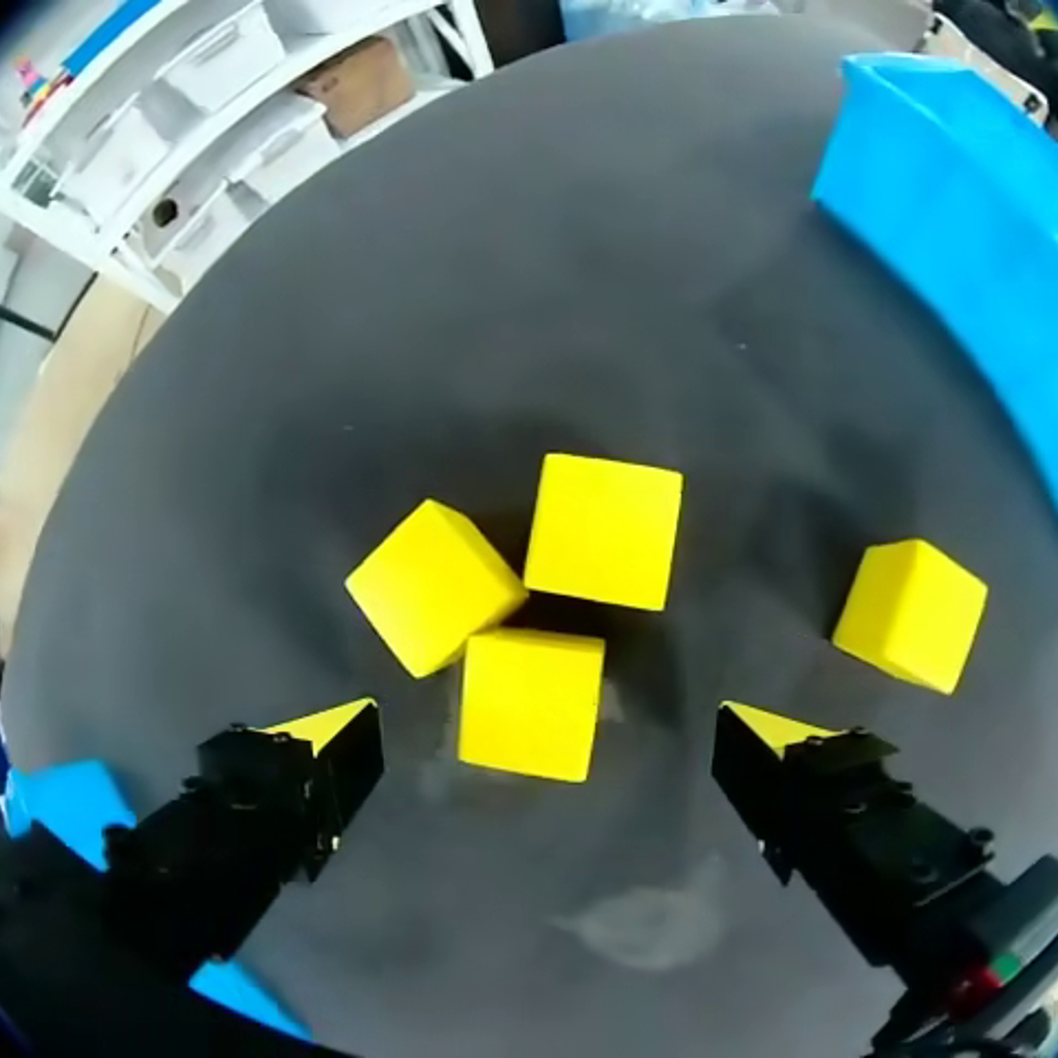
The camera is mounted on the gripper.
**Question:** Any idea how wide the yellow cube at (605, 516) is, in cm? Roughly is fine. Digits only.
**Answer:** 3

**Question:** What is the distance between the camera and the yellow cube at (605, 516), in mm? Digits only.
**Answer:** 99

